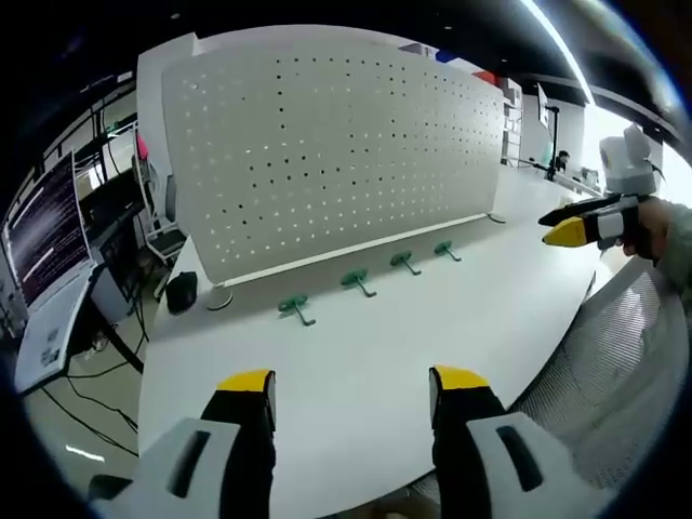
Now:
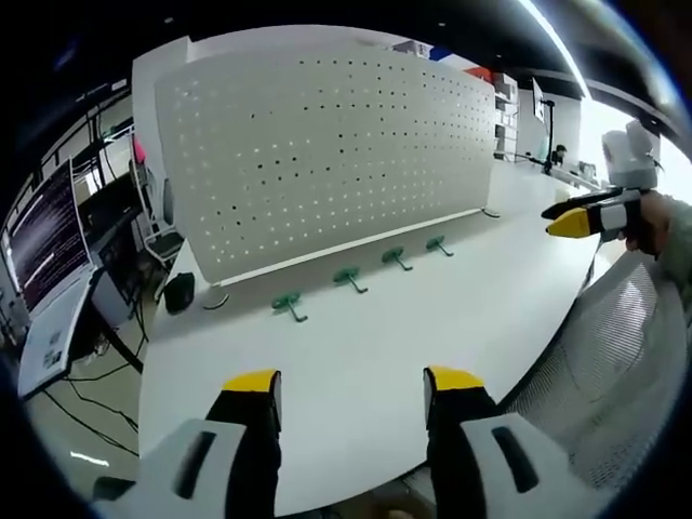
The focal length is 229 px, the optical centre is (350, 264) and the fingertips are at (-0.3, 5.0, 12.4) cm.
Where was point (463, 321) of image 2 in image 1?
[470, 327]
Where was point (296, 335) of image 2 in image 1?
[303, 338]
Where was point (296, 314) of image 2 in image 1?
[304, 317]
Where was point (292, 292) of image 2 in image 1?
[300, 294]
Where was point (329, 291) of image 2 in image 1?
[337, 294]
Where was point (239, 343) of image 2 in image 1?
[243, 345]
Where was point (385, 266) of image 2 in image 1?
[394, 270]
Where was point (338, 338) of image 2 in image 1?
[347, 343]
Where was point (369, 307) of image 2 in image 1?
[377, 311]
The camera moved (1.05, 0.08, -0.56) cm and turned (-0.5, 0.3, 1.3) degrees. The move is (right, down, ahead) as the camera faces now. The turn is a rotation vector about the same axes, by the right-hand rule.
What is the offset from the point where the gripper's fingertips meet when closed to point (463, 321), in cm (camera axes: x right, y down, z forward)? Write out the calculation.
Match in image 1: (470, 327)
Lens distortion: too large to triangulate
Depth by eye ≈ 26.4 cm
Right of the camera ≈ 14.6 cm
Down from the camera ≈ 7.4 cm
Offset = (right, down, depth) - fingertips = (14.6, 7.4, 26.4) - (-0.3, 5.0, 12.4) = (14.9, 2.4, 14.0) cm
Between the fingers? no
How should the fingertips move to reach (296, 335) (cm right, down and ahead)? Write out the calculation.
Match in image 1: (303, 338)
Lens distortion: small
With the camera's turn undone = (303, 338) rotated by (0.5, -0.3, -1.3) degrees = (304, 337)
Disparity in x = 304 - 296 = 8 px, too small to triangulate
Depth by eye ≈ 26.8 cm
Right of the camera ≈ -6.6 cm
Down from the camera ≈ 8.8 cm
Offset = (right, down, depth) - fingertips = (-6.6, 8.8, 26.8) - (-0.3, 5.0, 12.4) = (-6.3, 3.8, 14.4) cm
Between the fingers? no
